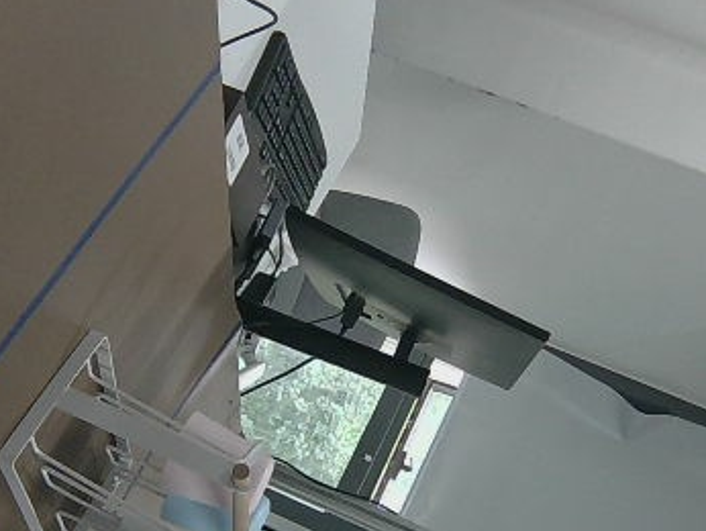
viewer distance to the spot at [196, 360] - 3.4 ft
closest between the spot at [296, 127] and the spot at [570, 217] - the spot at [296, 127]
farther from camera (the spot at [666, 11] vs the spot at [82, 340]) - the spot at [666, 11]
